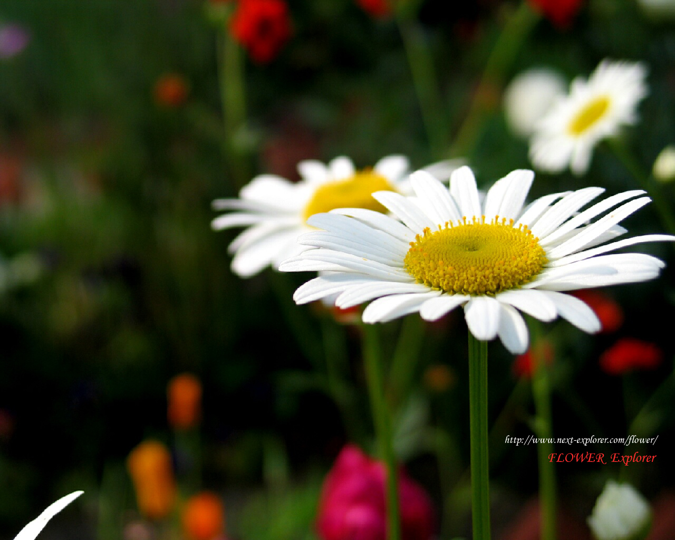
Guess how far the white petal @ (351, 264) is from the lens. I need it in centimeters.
Roughly 15.5 centimeters from the viewpoint.
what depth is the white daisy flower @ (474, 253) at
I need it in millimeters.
The white daisy flower @ (474, 253) sits about 160 millimeters away.
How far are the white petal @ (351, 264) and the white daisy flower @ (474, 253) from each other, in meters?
~0.020 meters
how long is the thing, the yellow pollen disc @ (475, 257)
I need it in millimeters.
Around 22 millimeters, longest side.
